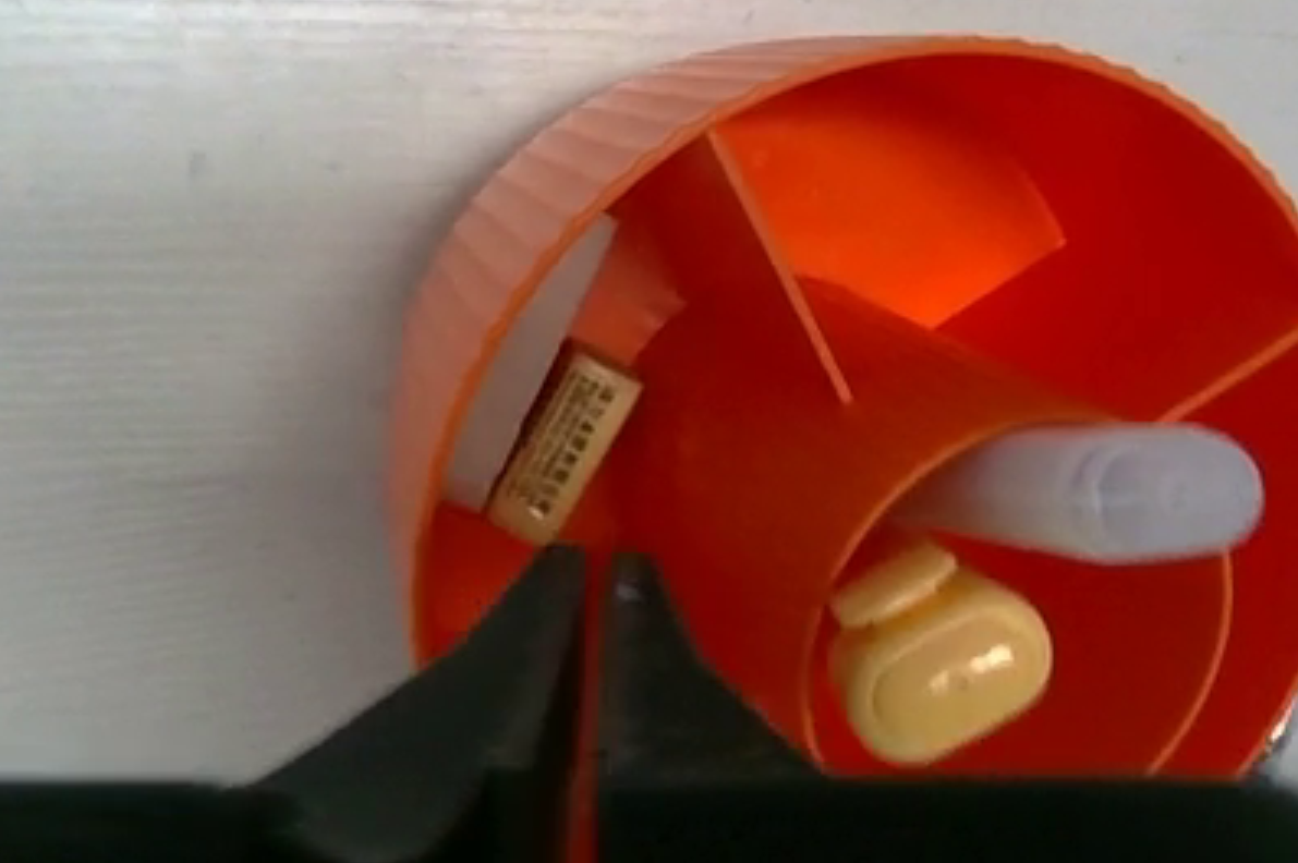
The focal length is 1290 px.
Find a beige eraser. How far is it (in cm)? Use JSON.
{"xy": [943, 652], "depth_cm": 13.6}
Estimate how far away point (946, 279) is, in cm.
25.0
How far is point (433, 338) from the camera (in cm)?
18.9
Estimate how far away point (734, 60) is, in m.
0.195
